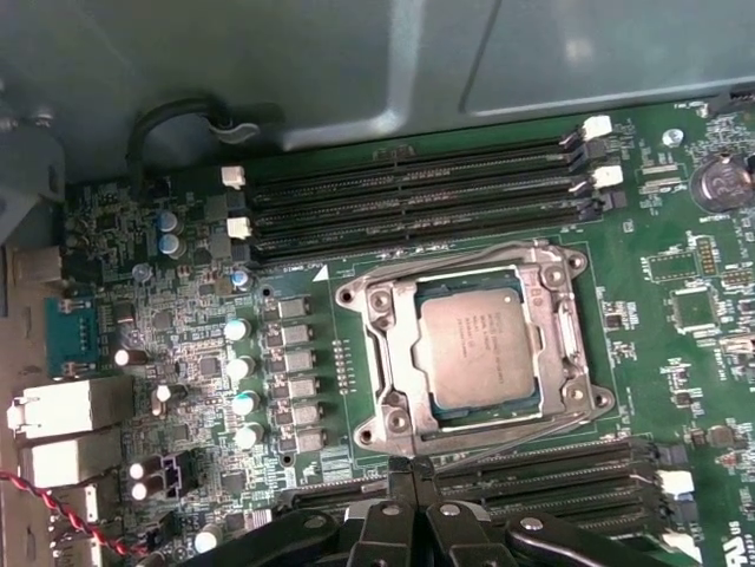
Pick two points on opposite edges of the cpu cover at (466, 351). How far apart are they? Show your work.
Physical size ≈ 8.3 cm
Opposite edges: (369, 369), (579, 332)
Size in pixels = √((579 - 369)² + (369 - 332)²) = 213 px
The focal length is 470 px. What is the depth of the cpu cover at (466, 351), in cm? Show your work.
Depth = focal length × physical size / size in pixels = 470 × 8.3 / 213 = 18.3 cm
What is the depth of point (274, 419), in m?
0.18
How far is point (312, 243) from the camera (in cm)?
19.1
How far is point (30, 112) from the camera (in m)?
0.14
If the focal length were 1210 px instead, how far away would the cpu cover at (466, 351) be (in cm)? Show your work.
Depth = focal length × physical size / size in pixels = 1210 × 8.3 / 213 = 47.2 cm
